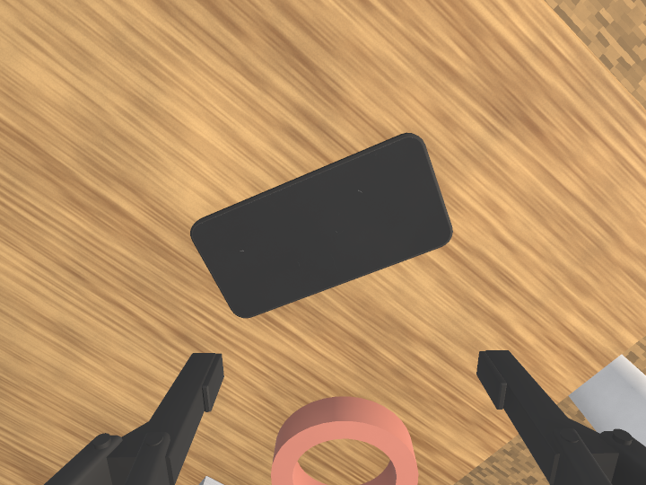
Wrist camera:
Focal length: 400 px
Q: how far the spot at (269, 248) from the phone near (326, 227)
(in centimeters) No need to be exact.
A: 4 cm
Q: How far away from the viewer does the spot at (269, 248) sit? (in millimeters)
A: 249 mm
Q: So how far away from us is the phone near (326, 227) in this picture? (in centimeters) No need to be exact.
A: 24 cm
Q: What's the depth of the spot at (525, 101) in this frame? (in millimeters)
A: 224 mm
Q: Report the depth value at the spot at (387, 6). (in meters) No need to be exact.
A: 0.21 m
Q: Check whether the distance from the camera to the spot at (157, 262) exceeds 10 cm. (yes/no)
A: Yes
